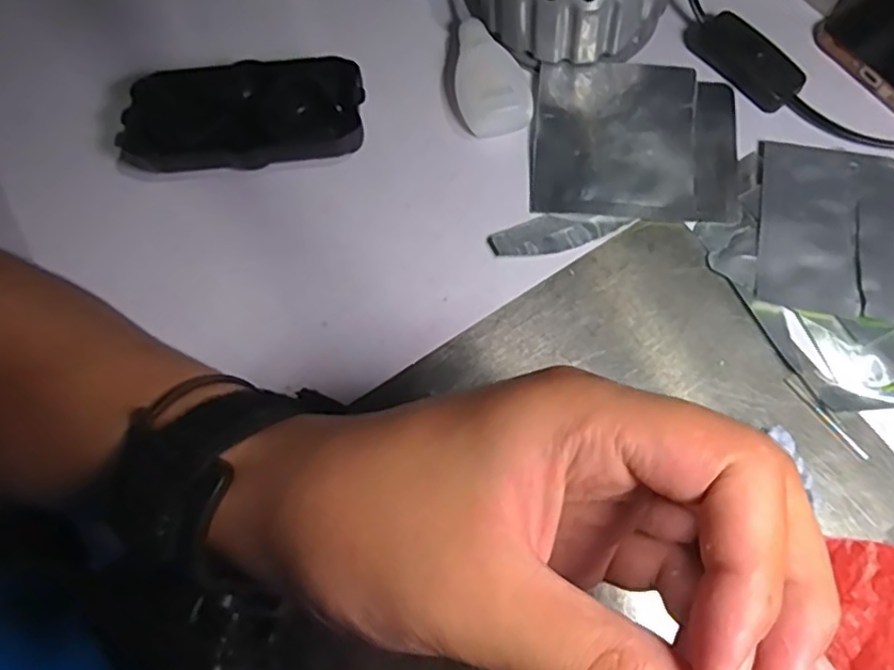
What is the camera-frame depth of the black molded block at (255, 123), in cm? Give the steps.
Edges: (120, 121), (360, 109)
True size parallel to the image plane ≈ 12.1 cm
Size in the image = √((360 - 120)² + (121 - 109)²) = 240 px
Focal length ≈ 660 px
Distance = focal length · true size / size in the image = 660 · 12.1 / 240 = 33.3 cm
